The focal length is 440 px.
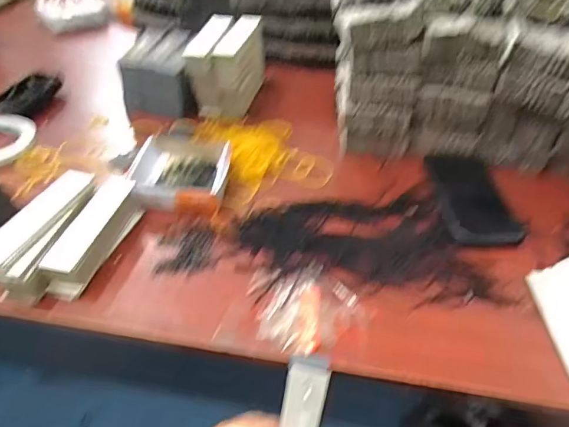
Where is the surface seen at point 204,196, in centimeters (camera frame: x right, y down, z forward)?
(-9.1, -2.0, 50.9)

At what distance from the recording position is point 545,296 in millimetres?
427

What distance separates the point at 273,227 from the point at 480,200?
256mm

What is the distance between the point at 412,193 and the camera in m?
0.554

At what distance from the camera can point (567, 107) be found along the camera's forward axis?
513 millimetres

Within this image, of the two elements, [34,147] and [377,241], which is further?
[34,147]

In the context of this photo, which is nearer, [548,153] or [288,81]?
[548,153]

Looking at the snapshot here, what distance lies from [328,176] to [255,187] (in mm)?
102

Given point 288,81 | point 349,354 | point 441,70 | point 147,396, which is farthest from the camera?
point 147,396

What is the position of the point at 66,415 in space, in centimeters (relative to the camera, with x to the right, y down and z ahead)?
(-51.3, 47.7, 105.8)

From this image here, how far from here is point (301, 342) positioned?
0.388m

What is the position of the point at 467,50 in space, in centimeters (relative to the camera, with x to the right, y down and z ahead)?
(21.7, -19.3, 51.8)

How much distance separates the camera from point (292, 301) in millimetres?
425

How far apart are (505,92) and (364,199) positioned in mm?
217

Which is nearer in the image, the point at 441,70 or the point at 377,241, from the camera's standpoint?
the point at 377,241

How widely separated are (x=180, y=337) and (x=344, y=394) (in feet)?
2.450

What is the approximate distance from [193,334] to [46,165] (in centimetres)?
34.5

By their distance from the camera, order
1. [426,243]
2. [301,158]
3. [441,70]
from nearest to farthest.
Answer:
[426,243]
[441,70]
[301,158]

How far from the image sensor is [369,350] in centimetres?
39.0

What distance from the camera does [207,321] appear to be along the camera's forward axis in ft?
1.327

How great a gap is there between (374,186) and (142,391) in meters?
0.818

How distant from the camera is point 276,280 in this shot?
44.7 cm

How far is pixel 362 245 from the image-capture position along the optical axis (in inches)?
19.09
